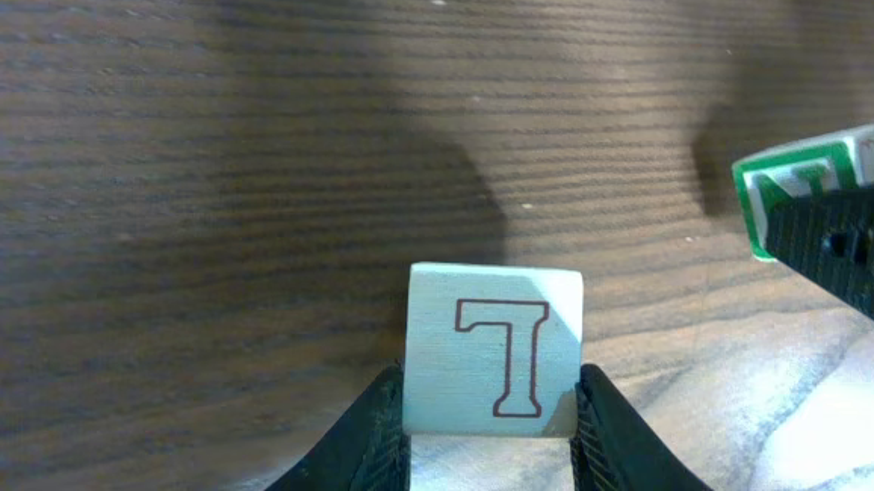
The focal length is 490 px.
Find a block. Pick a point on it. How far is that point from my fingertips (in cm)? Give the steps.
Where the fingertips would meet: pixel (482, 394), depth ≈ 9.5 cm
Block: pixel (492, 364), depth ≈ 8.5 cm
Forward = object depth - fingertip depth = 8.5 - 9.5 = -1.0 cm
Right of the fingertips ≈ 0.2 cm
Down from the fingertips ≈ -0.9 cm
Distance = √(forward² + right² + down²) = √((-1.0)² + 0.2² + (-0.9)²) = 1.4 cm
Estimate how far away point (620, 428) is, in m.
0.068
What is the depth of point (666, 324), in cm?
15.3
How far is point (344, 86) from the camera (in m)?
0.117
